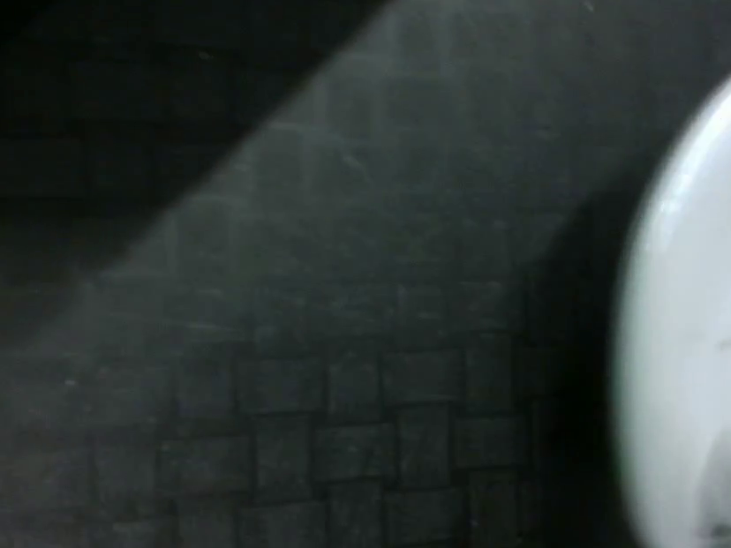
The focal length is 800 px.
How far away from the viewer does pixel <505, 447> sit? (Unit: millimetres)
130 millimetres
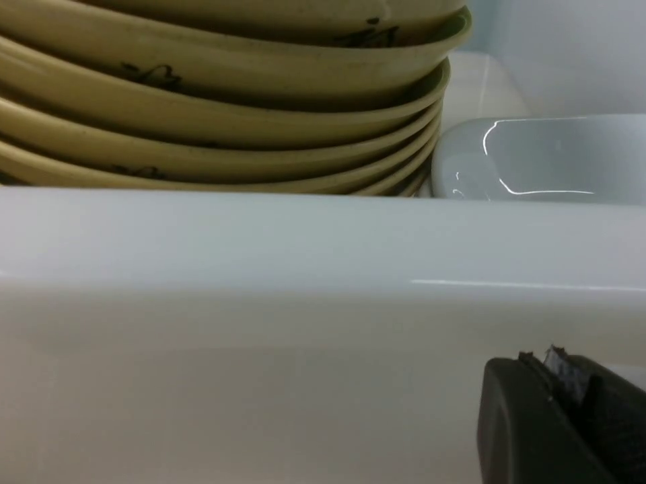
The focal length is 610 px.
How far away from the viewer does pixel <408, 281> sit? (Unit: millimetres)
107 millimetres
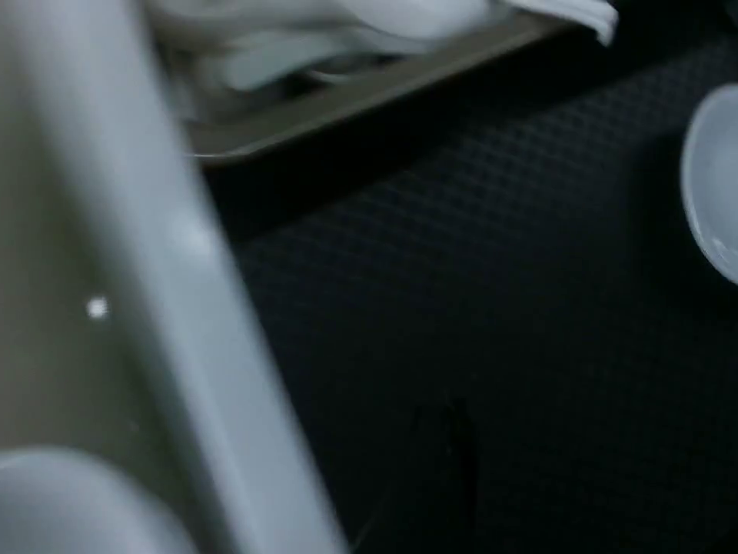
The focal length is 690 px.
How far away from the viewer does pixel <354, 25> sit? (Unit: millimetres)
320 millimetres
